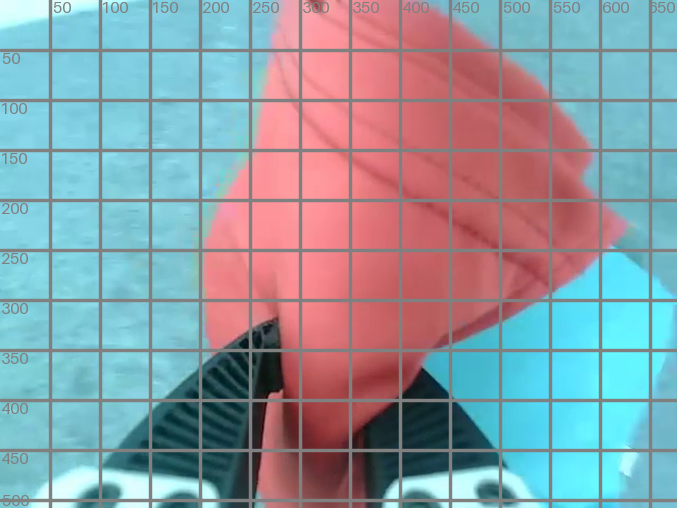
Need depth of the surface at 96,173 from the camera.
I'd say 0.346 m.
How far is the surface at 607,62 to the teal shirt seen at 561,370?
Best guess: 0.260 m.
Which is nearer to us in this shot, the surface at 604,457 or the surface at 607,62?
The surface at 604,457 is nearer the lens.
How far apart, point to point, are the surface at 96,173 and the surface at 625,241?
I'd say 0.382 m.
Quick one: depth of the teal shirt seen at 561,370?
I'd estimate 0.239 m.
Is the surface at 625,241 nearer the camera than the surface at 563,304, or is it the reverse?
The surface at 563,304 is the nearer one.
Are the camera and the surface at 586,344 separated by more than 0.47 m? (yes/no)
No.
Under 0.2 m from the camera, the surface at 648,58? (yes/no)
No.
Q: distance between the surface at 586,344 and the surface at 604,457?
Straight line: 0.057 m.
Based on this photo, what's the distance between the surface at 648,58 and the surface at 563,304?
About 0.250 m apart.
